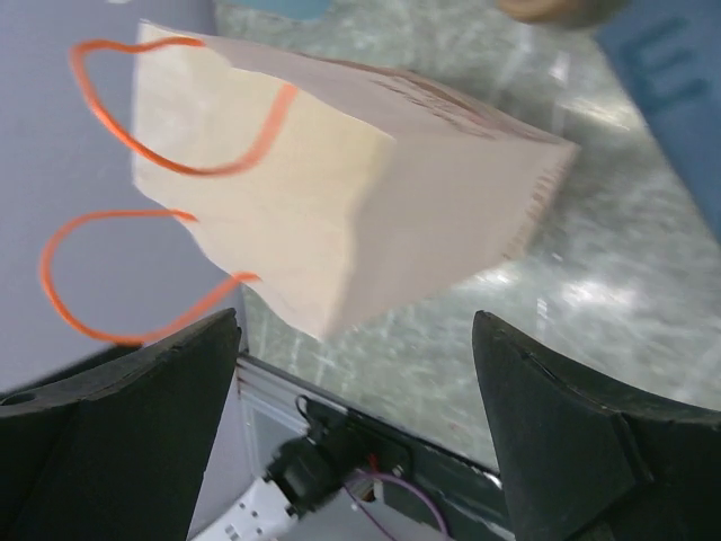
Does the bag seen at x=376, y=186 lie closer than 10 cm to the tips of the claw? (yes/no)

yes

